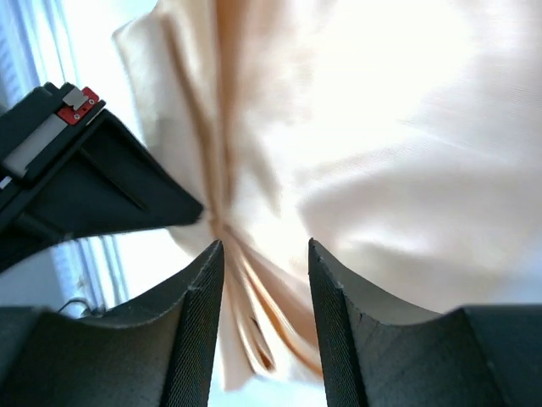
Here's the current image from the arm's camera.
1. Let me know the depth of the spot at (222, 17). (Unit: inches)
Estimated at 7.2in.
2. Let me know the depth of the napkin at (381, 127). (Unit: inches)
Estimated at 6.1in.
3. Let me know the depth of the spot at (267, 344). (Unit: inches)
Estimated at 9.1in.
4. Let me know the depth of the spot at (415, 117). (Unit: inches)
Estimated at 5.7in.
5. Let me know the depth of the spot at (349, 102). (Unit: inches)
Estimated at 6.3in.
